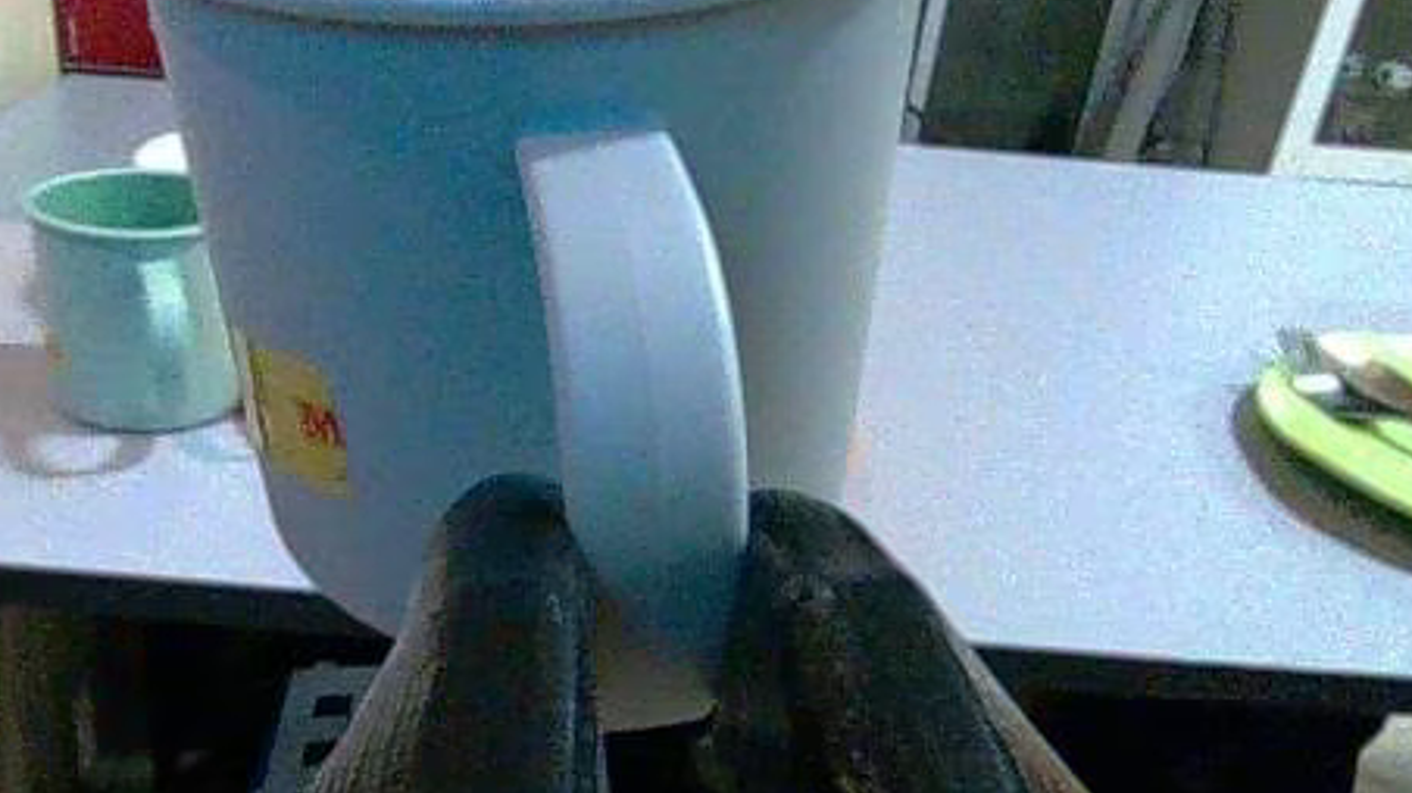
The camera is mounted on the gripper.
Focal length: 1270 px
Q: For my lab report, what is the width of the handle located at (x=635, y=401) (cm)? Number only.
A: 1.3
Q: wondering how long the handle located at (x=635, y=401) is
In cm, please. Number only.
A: 3.8
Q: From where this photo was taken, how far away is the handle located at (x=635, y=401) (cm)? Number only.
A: 8.3
